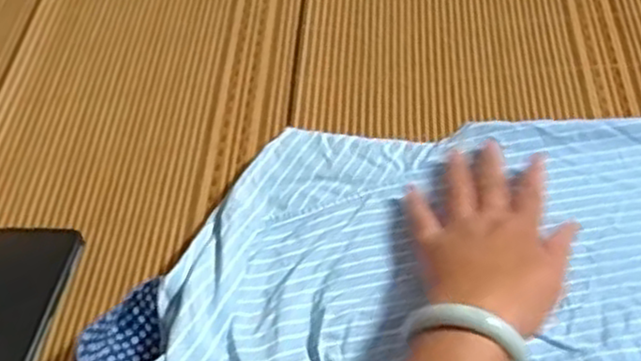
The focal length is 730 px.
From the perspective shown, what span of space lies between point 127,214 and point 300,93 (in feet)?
0.584

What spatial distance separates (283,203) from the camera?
1.881 ft

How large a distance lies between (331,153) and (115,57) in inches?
9.87

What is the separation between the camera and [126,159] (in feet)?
2.114

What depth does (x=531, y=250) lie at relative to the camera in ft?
1.555

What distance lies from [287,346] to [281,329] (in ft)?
0.044

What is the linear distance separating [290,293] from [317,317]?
28 millimetres

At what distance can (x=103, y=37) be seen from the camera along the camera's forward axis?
29.14 inches

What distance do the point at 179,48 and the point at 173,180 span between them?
15.6 cm

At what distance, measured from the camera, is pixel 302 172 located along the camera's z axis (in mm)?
589

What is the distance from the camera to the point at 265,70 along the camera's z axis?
2.238 ft

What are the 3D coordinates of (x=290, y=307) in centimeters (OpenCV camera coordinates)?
(-1.8, 8.7, 51.7)

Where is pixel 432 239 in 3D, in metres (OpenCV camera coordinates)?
(0.080, 0.041, 0.511)

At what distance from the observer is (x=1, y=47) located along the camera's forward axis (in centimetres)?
74.6

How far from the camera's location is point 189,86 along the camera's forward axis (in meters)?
0.684

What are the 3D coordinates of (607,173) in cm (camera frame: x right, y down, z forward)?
(22.8, -0.5, 55.7)

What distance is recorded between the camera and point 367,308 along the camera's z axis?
0.507m
